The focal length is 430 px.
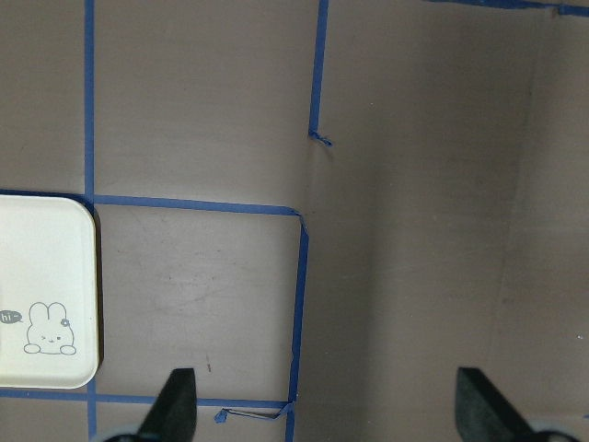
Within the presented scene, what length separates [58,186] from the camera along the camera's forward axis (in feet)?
1.527

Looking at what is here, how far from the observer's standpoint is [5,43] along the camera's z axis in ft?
1.438

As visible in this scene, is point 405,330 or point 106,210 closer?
point 106,210

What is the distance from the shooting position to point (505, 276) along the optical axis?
19.86 inches

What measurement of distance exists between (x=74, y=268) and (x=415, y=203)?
0.392m

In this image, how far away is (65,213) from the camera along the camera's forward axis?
0.468 meters

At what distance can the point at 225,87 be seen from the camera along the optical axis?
17.92 inches

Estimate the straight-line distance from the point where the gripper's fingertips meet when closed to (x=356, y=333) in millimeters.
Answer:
361

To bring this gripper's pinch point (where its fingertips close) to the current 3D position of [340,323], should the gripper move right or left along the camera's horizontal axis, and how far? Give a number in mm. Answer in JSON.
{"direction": "right", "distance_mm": 39}

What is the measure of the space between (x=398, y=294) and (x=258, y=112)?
262 mm

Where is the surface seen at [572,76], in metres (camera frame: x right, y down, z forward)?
(0.304, -0.161, 0.469)

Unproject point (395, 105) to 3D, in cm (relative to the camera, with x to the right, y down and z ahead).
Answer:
(10.7, -12.8, 46.5)

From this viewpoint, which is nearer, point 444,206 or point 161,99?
point 161,99

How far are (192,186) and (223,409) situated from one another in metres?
0.272

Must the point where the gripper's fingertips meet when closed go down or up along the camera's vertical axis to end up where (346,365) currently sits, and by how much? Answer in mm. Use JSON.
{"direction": "down", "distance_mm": 114}

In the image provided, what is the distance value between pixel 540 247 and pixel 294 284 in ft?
0.956

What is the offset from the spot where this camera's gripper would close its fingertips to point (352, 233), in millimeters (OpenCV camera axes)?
(52, -45, 327)

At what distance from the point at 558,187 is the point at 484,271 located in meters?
0.126

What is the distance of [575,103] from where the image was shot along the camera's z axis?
1.555ft

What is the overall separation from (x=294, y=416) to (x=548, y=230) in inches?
14.78

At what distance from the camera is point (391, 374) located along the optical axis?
0.520 meters

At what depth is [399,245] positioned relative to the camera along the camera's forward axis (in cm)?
49.2

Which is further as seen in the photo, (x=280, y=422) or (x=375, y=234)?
(x=280, y=422)

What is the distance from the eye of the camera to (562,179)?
1.600 ft

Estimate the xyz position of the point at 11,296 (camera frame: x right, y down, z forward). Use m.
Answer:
(-0.323, 0.083, 0.482)
